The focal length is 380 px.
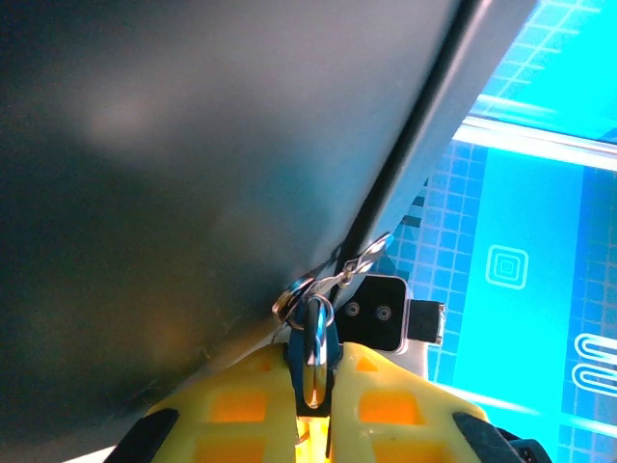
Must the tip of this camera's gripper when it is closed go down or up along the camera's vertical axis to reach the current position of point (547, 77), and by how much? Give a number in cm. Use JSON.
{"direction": "up", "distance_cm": 27.8}

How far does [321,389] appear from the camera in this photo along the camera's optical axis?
0.236 feet

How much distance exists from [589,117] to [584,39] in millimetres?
202

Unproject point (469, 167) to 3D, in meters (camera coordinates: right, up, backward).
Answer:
(0.323, 0.127, -0.747)

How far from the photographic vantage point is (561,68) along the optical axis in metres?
0.57

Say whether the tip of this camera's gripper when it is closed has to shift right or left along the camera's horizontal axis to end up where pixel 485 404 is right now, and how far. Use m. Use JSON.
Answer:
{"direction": "right", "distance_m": 0.314}

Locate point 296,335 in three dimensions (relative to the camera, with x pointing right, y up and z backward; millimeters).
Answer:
(-3, -23, -81)

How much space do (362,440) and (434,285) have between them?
693 mm

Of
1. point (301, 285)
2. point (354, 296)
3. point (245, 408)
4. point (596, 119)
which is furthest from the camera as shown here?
point (596, 119)

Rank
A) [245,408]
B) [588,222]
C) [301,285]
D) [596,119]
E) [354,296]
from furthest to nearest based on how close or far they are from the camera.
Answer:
[588,222], [596,119], [354,296], [301,285], [245,408]

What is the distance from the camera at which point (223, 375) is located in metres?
0.07

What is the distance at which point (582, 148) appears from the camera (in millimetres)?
721

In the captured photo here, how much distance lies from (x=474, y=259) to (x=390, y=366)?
0.70 meters

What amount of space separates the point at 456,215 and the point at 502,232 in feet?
0.31

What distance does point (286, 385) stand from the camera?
7.0cm

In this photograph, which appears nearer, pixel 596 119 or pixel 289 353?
pixel 289 353

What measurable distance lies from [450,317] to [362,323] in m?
0.55

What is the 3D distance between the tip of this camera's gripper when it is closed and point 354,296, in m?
0.13

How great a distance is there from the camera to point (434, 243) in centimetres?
72.1

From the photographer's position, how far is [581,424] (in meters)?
0.65

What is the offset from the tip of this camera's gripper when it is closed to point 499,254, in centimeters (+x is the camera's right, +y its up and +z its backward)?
(36.4, -1.0, -61.9)

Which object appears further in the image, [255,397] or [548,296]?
[548,296]

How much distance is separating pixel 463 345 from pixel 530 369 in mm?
125

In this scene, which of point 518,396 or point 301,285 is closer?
point 301,285

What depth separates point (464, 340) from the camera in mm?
684

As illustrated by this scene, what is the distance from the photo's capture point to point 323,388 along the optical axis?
7.2 centimetres

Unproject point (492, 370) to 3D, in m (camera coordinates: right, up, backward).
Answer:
(0.332, -0.252, -0.672)
